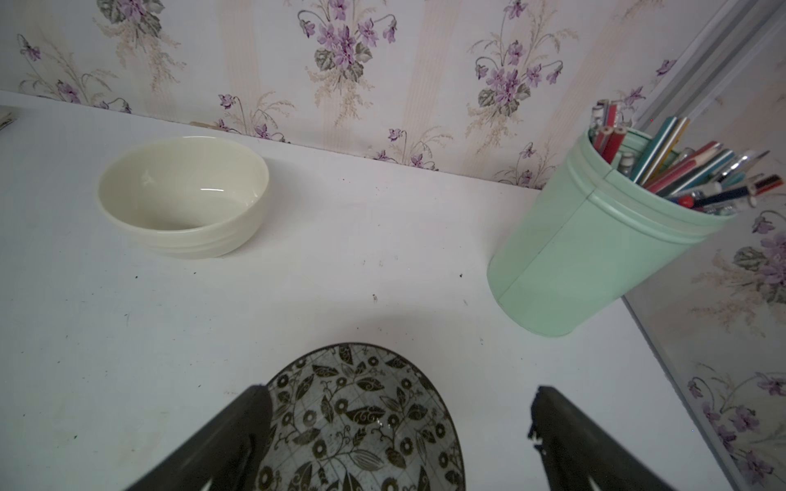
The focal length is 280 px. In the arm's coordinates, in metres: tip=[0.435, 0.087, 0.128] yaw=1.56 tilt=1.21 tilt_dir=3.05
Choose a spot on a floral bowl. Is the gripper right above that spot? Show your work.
Floral bowl: at (361, 426)
Spot straight below the gripper: (362, 453)
Error right in the image ≈ -0.002 m
Error up in the image ≈ 0.013 m
Image right, in the arm's axes = (cos(yaw), sin(yaw)) = (cos(1.56), sin(1.56)) = (0.011, 1.000)
Image up, in the arm's axes = (-sin(yaw), cos(yaw)) = (-1.000, 0.011)
Move = error right × image right + error up × image up = -0.002 × (0.011, 1.000) + 0.013 × (-1.000, 0.011) = (-0.013, -0.002) m
Target = tip + move = (0.435, 0.087) + (-0.013, -0.002) = (0.422, 0.085) m
Distance to move = √((-0.013)² + (-0.002)²) = 0.013 m
Lined up (within 0.02 m)? 0.013 < 0.02, so yes
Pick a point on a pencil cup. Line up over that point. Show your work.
Pencil cup: at (599, 234)
Spot straight below the gripper: (362, 453)
Error right in the image ≈ 0.142 m
Error up in the image ≈ 0.107 m
Image right, in the arm's axes = (cos(yaw), sin(yaw)) = (cos(1.56), sin(1.56)) = (0.011, 1.000)
Image up, in the arm's axes = (-sin(yaw), cos(yaw)) = (-1.000, 0.011)
Move = error right × image right + error up × image up = 0.142 × (0.011, 1.000) + 0.107 × (-1.000, 0.011) = (-0.105, 0.143) m
Target = tip + move = (0.435, 0.087) + (-0.105, 0.143) = (0.330, 0.230) m
Distance to move = √((-0.105)² + 0.143²) = 0.177 m
Lined up before the move (within 0.02 m)? 0.177 ≥ 0.02, so no
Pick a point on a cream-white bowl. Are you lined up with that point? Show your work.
Cream-white bowl: at (181, 191)
Spot straight below the gripper: (362, 453)
Error right in the image ≈ -0.196 m
Error up in the image ≈ 0.190 m
Image right, in the arm's axes = (cos(yaw), sin(yaw)) = (cos(1.56), sin(1.56)) = (0.011, 1.000)
Image up, in the arm's axes = (-sin(yaw), cos(yaw)) = (-1.000, 0.011)
Move = error right × image right + error up × image up = -0.196 × (0.011, 1.000) + 0.190 × (-1.000, 0.011) = (-0.192, -0.194) m
Target = tip + move = (0.435, 0.087) + (-0.192, -0.194) = (0.243, -0.107) m
Distance to move = √((-0.192)² + (-0.194)²) = 0.273 m
Lined up (within 0.02 m)? 0.273 ≥ 0.02, so no
